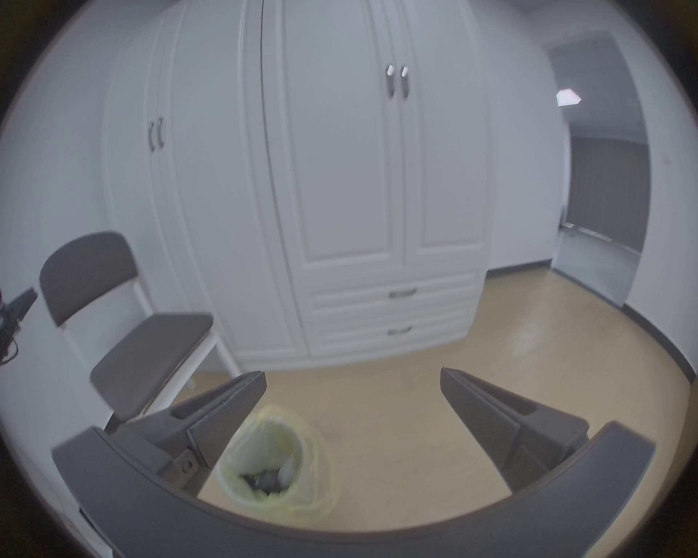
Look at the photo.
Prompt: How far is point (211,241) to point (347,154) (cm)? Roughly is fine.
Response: roughly 51 cm

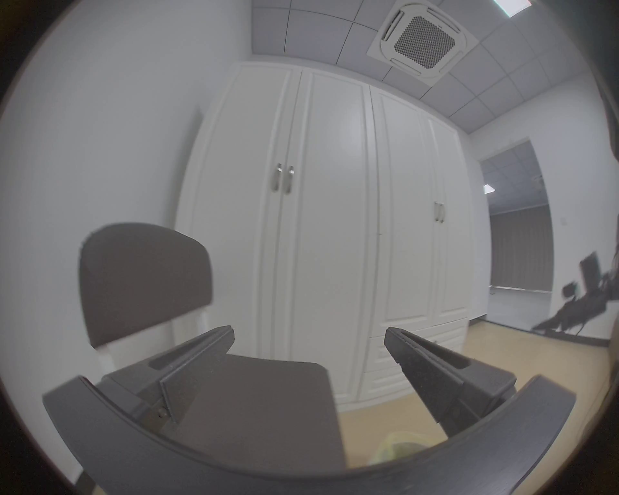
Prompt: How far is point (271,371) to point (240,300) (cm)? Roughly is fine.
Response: roughly 26 cm

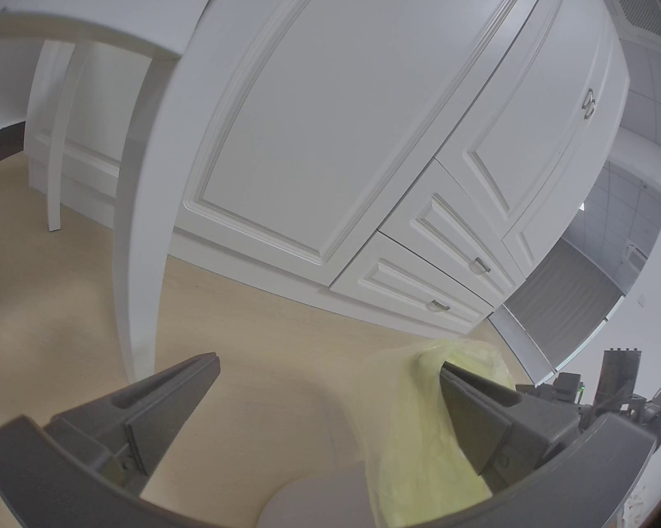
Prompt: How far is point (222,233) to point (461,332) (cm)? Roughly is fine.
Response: roughly 102 cm

